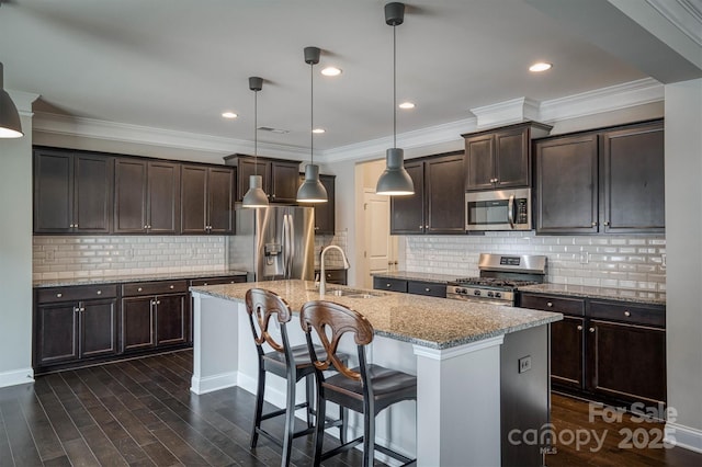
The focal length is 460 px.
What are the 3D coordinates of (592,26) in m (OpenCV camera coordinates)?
(1.19, -1.02, 2.28)

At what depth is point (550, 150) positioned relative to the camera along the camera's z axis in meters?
4.31

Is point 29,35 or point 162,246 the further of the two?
point 162,246

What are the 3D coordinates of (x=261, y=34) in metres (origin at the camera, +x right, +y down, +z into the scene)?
(-0.57, -1.27, 2.96)

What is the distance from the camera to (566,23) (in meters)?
2.22

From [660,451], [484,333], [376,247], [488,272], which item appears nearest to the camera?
[484,333]

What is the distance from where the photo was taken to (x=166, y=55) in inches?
130

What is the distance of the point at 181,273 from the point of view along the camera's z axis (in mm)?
5738

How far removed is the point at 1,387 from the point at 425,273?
4.48 m

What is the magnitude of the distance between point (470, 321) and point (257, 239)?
3801 mm

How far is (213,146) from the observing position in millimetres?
6227

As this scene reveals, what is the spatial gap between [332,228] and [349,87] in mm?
3254

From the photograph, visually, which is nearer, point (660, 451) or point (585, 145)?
point (660, 451)

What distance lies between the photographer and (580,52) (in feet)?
10.7

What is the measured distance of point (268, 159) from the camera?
20.7 ft

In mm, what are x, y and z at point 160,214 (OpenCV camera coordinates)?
(-2285, -231, 5574)

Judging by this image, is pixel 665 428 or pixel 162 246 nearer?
pixel 665 428

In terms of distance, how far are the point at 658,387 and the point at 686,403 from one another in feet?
1.18

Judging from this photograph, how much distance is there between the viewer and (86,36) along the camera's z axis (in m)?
3.01

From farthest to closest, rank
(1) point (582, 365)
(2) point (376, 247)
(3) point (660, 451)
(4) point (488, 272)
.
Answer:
(2) point (376, 247), (4) point (488, 272), (1) point (582, 365), (3) point (660, 451)

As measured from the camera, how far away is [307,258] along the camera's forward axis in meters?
6.16

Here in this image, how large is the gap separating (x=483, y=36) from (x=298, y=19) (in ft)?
3.90

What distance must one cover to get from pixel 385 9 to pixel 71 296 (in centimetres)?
414
